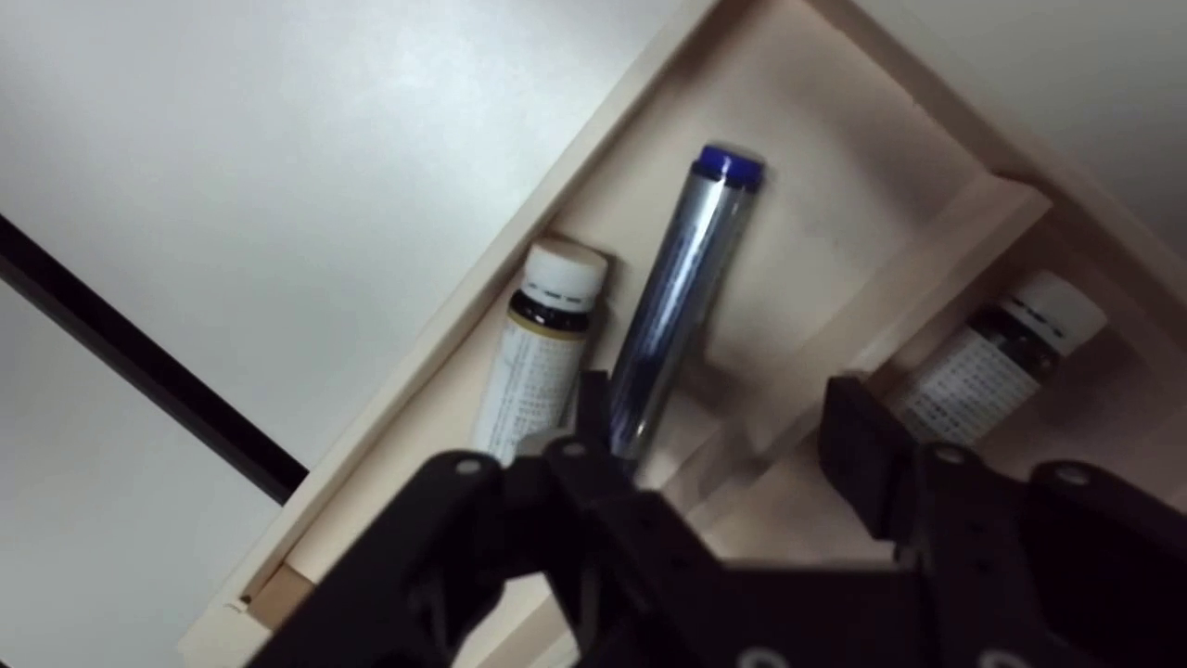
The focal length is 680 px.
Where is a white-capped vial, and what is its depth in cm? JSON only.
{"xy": [537, 370], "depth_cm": 18.9}
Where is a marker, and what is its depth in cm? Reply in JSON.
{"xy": [681, 289], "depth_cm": 18.0}
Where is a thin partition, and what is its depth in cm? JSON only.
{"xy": [964, 250], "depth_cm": 16.4}
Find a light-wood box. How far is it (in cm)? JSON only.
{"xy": [520, 241], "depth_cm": 17.8}
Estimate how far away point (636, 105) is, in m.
0.17
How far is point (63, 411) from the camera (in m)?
0.24
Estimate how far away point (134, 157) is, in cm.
21.1
